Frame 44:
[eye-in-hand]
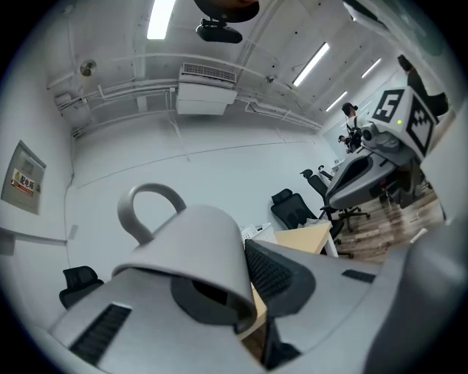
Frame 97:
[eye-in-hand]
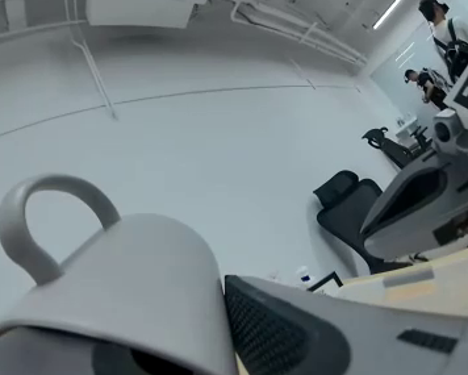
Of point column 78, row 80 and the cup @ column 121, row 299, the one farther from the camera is point column 78, row 80.
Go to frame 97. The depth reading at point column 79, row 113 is 0.87m.
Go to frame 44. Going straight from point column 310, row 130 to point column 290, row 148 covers 3.58m.
